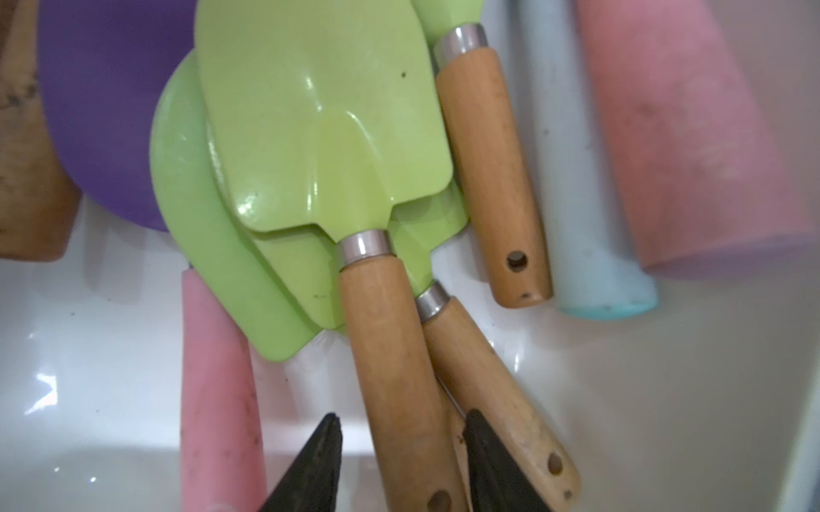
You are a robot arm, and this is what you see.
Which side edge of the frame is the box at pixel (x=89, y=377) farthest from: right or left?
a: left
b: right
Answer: b
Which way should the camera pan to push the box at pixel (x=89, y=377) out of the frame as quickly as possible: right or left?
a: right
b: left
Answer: a
